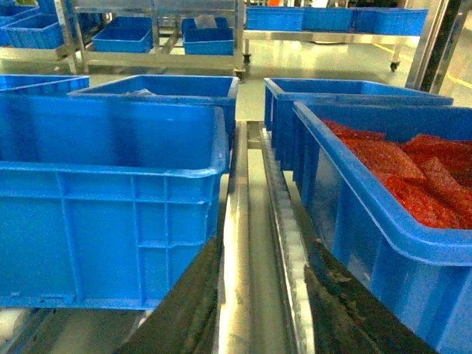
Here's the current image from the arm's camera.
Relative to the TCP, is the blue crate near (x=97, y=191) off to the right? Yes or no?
no
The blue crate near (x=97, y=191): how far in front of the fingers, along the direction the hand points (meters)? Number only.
0.150
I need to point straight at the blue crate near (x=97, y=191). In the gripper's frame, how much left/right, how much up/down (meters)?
0.126 left and 0.080 down
